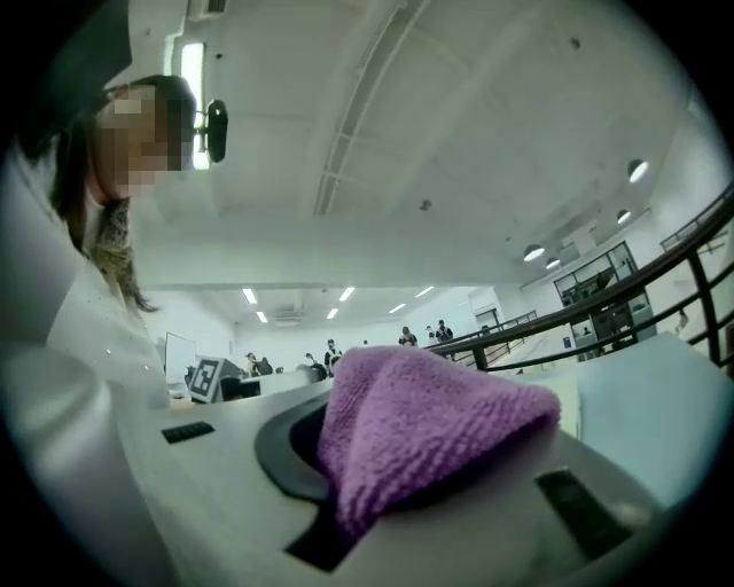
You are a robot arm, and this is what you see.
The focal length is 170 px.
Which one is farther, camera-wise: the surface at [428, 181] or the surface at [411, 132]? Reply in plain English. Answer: I think the surface at [428, 181].
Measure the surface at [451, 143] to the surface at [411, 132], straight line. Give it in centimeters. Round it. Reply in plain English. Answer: Estimated: 72 cm.
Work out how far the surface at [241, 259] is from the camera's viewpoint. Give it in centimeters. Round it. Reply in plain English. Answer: 221 cm.
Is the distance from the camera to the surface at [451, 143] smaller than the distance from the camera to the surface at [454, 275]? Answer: yes
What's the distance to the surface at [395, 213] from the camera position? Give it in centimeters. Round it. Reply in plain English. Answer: It's roughly 341 cm from the lens.
